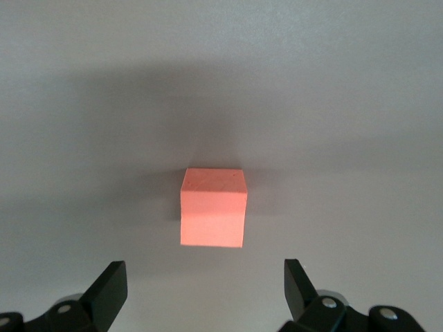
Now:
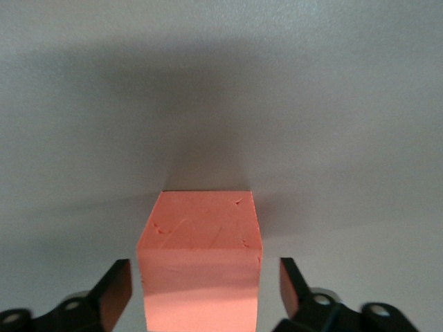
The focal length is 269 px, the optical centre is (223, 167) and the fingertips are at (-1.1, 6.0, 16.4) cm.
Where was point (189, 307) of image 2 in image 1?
[206, 227]
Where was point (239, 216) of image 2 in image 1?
[235, 180]
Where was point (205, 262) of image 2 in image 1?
[216, 199]
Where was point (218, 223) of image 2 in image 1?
[223, 182]
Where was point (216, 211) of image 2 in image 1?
[221, 178]
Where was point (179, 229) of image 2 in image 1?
[202, 184]
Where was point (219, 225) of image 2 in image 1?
[223, 183]
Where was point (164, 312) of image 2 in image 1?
[192, 230]
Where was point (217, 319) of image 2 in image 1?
[221, 235]
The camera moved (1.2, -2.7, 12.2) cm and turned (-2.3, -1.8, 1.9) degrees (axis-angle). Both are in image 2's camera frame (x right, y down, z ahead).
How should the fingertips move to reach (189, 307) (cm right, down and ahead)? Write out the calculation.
Match in image 1: (206, 227)
Lens distortion: small
Without the rotation = (206, 227) rotated by (2.3, 1.8, -1.9) degrees = (216, 216)
Shift in y = 216 - 307 = -91 px
Pixels from centre = 216 - 167 = 49 px
Depth = (focal length × move down - pixels from centre × move ahead) / shift = (269 × (-2.7) - 49 × 12.2) / (-91) = (-726.3 - 597.8) / (-91) = -1324.1 / (-91) = 14.6 cm
Right of the camera ≈ -1.8 cm
Down from the camera ≈ 7.8 cm
From the fingertips = (right, down, depth) - fingertips = (-1.8, 7.8, 14.6) - (-1.1, 6.0, 16.4) = (-0.7, 1.8, -1.8) cm
Is that point where the fingertips would close? maybe
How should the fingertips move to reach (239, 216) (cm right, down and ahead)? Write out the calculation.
Match in image 1: (235, 180)
Lens distortion: small
Without the rotation = (235, 180) rotated by (2.3, 1.8, -1.9) degrees = (244, 169)
Shift in y = 169 - 216 = -47 px
Pixels from centre = 169 - 167 = 2 px
Depth = (focal length × move down - pixels from centre × move ahead) / shift = (269 × (-2.7) - 2 × 12.2) / (-47) = (-726.3 - 24.4) / (-47) = -750.7 / (-47) = 16.0 cm
Right of the camera = (x - centre x) × depth / focal length = (239 - 223) × 16.0 / 269 = 1.0 cm
Down from the camera = (y - centre y) × depth / focal length = (216 - 167) × 16.0 / 269 = 2.9 cm
From the fingertips = (right, down, depth) - fingertips = (1.0, 2.9, 16.0) - (-1.1, 6.0, 16.4) = (2.1, -3.1, -0.4) cm
Is that point where the fingertips would close? no
